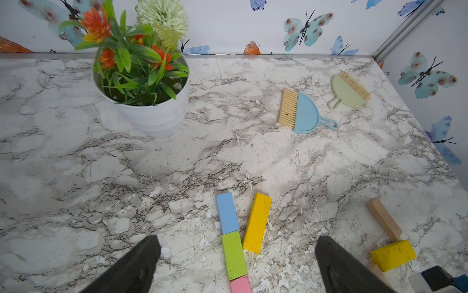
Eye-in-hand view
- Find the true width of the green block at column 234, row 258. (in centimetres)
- 3 centimetres
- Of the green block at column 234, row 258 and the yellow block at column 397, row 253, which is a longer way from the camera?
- The yellow block
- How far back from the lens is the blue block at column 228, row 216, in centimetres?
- 28 centimetres
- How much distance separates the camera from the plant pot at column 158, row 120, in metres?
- 0.25 metres
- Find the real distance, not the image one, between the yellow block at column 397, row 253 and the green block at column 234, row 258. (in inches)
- 13 inches
